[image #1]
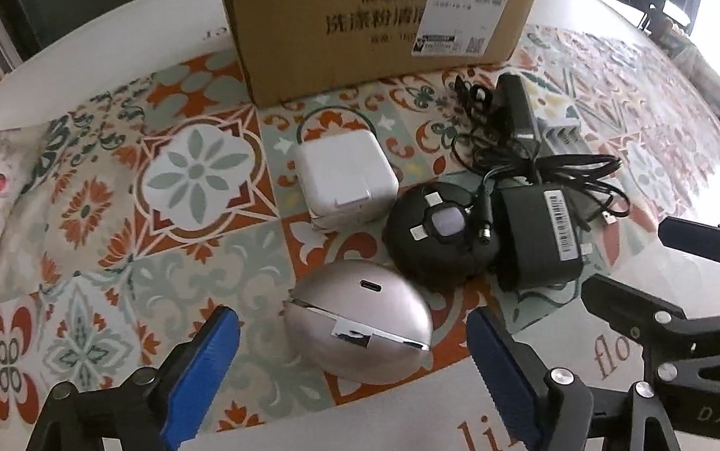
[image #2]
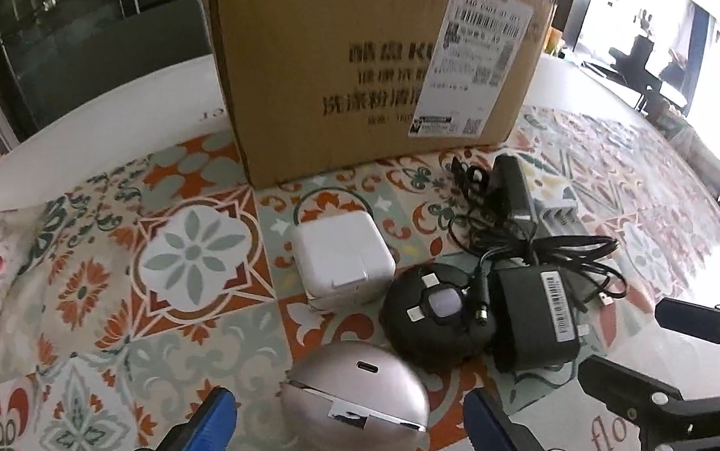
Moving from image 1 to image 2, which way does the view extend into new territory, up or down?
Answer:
up
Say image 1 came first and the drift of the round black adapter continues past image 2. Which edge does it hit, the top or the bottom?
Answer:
the bottom
